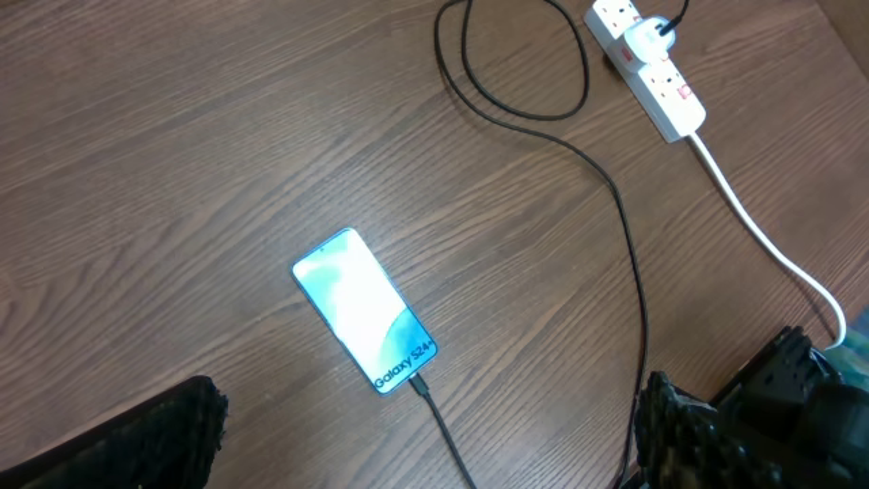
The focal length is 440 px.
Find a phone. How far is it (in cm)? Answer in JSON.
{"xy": [340, 273], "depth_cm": 44.2}
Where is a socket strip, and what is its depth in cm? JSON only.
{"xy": [661, 90], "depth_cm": 55.8}
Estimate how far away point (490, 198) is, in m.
0.503
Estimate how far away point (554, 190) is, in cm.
52.6
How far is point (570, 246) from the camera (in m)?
0.519
